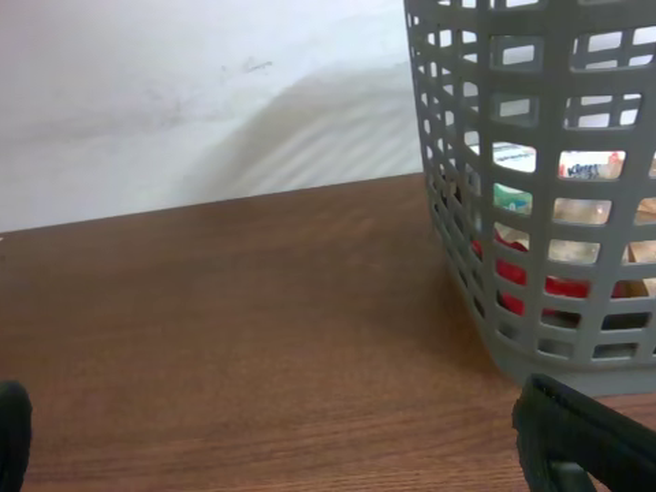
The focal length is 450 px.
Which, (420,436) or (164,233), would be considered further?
(164,233)

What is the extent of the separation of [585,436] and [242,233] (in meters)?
0.484

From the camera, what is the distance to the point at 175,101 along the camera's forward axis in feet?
1.826

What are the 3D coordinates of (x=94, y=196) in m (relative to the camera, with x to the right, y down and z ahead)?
(-0.334, -0.072, 0.611)

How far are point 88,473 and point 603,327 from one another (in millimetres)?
326

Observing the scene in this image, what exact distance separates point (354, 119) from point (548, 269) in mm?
400

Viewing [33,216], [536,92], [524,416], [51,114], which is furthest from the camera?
[33,216]

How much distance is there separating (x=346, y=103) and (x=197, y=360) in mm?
378

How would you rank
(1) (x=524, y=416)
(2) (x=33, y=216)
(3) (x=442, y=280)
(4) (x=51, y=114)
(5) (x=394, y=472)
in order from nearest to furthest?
(1) (x=524, y=416) < (5) (x=394, y=472) < (3) (x=442, y=280) < (4) (x=51, y=114) < (2) (x=33, y=216)

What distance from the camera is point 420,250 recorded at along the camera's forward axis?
1.503 ft

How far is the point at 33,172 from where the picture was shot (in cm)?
58.6

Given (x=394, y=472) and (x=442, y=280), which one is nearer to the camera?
(x=394, y=472)

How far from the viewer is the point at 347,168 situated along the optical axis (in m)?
0.621

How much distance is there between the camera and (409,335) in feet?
1.165

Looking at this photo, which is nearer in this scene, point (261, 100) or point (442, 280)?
point (442, 280)

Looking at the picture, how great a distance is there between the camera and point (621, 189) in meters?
0.200

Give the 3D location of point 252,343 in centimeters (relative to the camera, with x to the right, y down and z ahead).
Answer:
(-6.3, 8.1, 36.5)

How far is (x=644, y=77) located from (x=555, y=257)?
9.8 cm

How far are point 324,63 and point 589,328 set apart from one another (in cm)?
42.8

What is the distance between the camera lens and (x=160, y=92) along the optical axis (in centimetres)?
54.9

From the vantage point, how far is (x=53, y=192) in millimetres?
602

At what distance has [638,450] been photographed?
0.219ft

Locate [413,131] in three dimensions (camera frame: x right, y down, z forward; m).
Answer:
(0.113, -0.153, 0.603)
